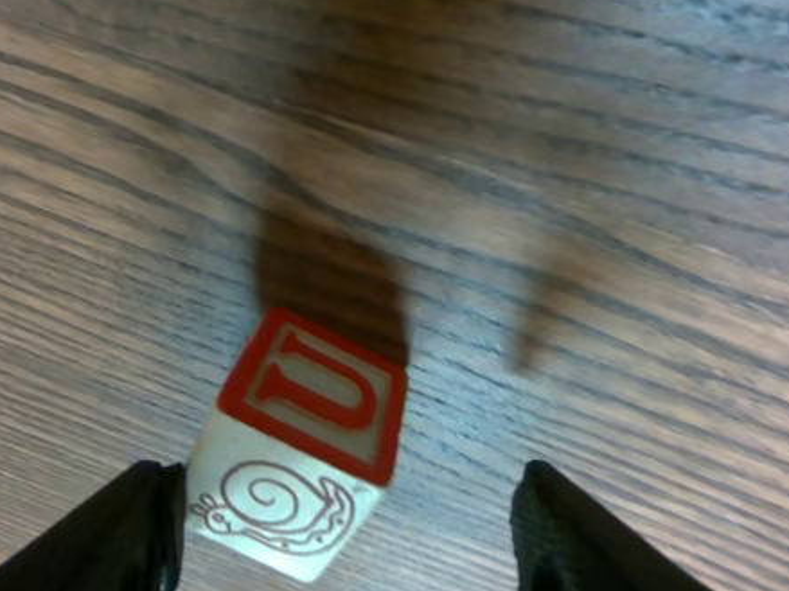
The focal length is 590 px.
### For the gripper to line up with the cube, what vertical move in the gripper's own frame is needed, in m? Number only. Count down as positive.
-0.010

### How far is the cube displaced sideways from the gripper fingers, in m? Number only. Use signs: + is right.
-0.004

